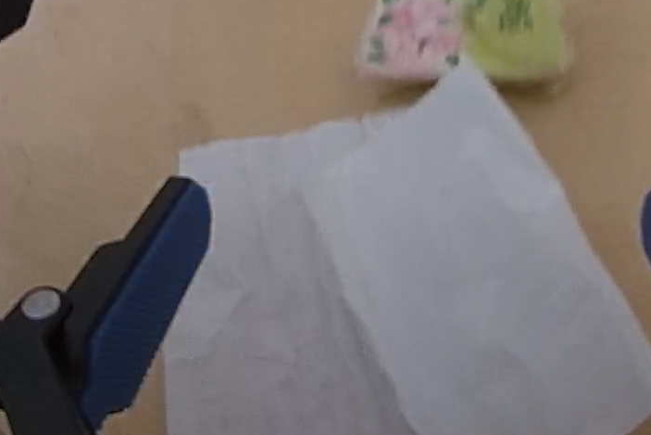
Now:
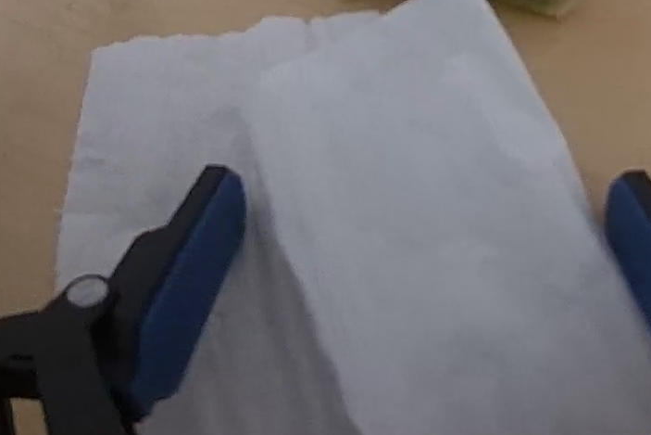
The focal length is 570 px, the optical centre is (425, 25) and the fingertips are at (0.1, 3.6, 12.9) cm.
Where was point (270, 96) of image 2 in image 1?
[330, 182]
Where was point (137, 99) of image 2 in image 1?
[221, 192]
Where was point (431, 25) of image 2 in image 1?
[449, 110]
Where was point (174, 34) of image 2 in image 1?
[245, 137]
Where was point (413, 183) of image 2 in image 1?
[436, 243]
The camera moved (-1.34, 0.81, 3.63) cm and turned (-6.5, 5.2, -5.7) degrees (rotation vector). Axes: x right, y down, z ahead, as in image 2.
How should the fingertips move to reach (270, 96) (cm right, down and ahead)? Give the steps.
In image 1: (330, 182)
Lens distortion: too large to triangulate
Depth ≈ 13.2 cm
Right of the camera = (x − centre x) × depth / focal length = (270 − 425) × 13.2 / 570 = -3.6 cm
Down from the camera = (y − centre y) × depth / focal length = (96 − 25) × 13.2 / 570 = 1.6 cm
Offset = (right, down, depth) − fingertips = (-3.6, 1.6, 13.2) − (0.1, 3.6, 12.9) = (-3.7, -2.0, 0.3) cm
Between the fingers? maybe
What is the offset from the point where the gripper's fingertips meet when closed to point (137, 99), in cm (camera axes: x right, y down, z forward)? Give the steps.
In image 1: (221, 192)
Lens distortion: too large to triangulate
Depth ≈ 13.9 cm
Right of the camera ≈ -7.8 cm
Down from the camera ≈ 2.0 cm
Offset = (right, down, depth) − fingertips = (-7.8, 2.0, 13.9) − (0.1, 3.6, 12.9) = (-7.9, -1.6, 1.0) cm
Between the fingers? no
